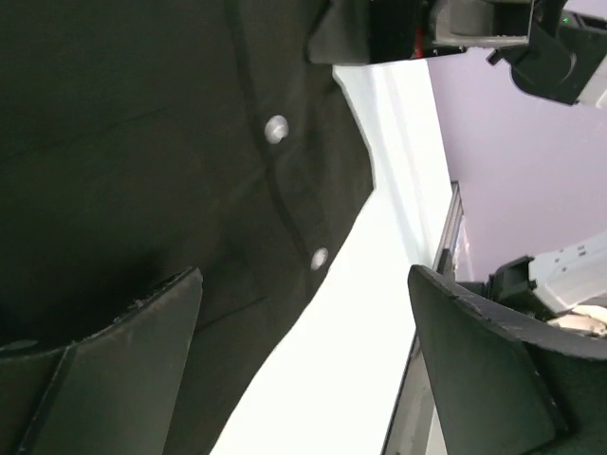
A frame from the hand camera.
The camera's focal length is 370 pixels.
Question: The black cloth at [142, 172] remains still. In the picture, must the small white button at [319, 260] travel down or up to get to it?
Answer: Up

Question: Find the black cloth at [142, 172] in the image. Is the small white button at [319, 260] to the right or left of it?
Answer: Right

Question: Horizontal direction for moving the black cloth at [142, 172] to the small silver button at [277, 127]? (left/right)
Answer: Right

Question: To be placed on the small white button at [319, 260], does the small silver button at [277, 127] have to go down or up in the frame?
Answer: Down

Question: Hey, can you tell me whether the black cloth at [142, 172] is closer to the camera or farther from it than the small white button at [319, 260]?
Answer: Closer

